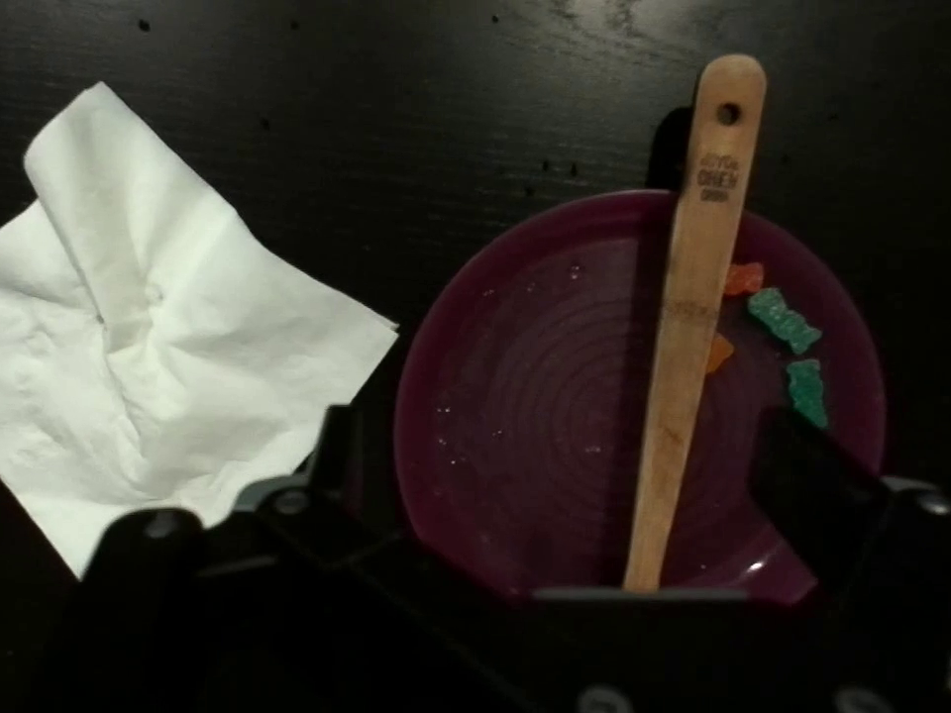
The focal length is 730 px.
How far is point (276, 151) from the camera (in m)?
0.289
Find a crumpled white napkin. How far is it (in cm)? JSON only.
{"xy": [163, 336], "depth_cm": 29.1}
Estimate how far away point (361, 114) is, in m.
0.285
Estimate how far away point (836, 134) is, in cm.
27.8
